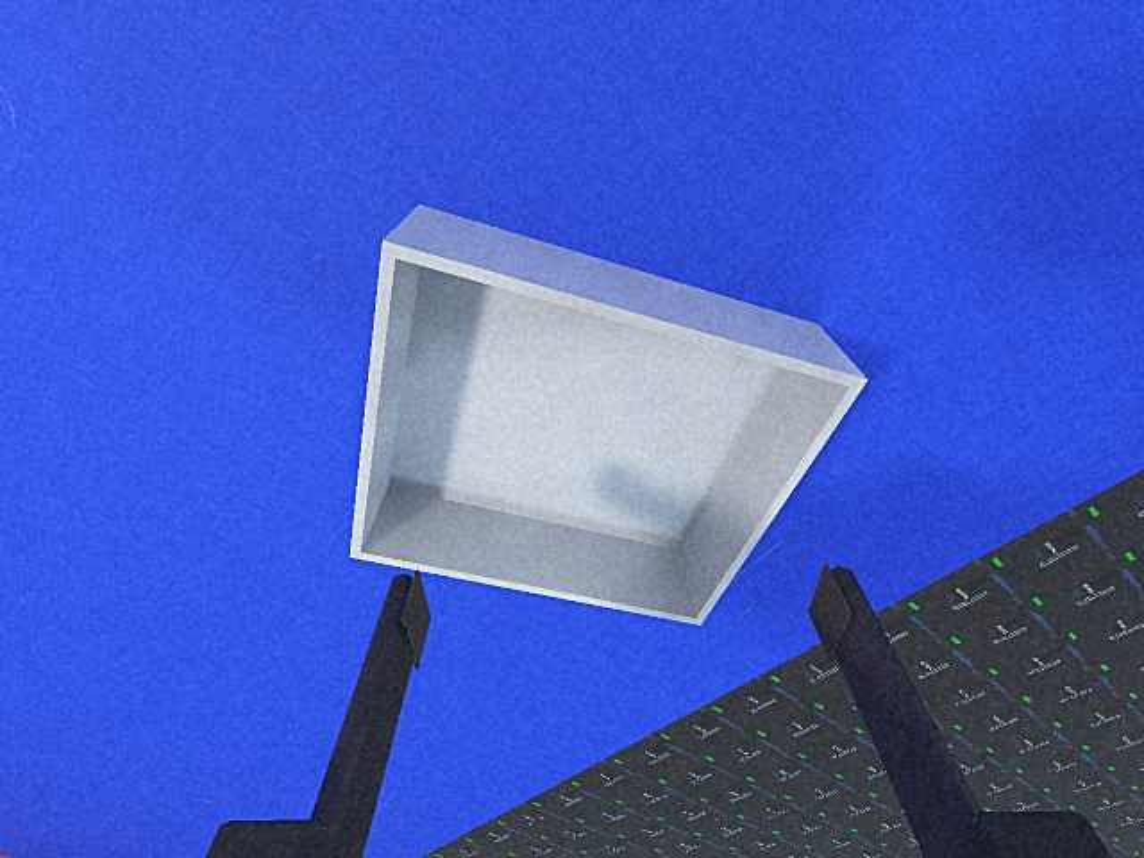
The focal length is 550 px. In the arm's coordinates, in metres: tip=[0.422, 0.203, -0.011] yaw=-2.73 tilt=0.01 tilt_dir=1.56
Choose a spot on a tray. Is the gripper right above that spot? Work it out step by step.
Tray: at (580, 420)
Where the gripper would land: (603, 409)
Offset right in the image ~ -0.010 m
Offset up in the image ~ -0.005 m
Image right, in the arm's axes = (cos(yaw), sin(yaw)) = (cos(-2.73), sin(-2.73)) = (-0.916, -0.400)
Image up, in the arm's axes = (-sin(yaw), cos(yaw)) = (0.400, -0.916)
Move = offset right * image right + offset up * image up = -0.010 * (-0.916, -0.400) + (-0.005) * (0.400, -0.916) = (0.007, 0.009) m
Goal = tip + move = (0.422, 0.203) + (0.007, 0.009) = (0.429, 0.212) m
Distance to move = sqrt(0.007**2 + 0.009**2) = 0.011 m
Lined up (within 0.02 m)? 0.011 < 0.02, so yes
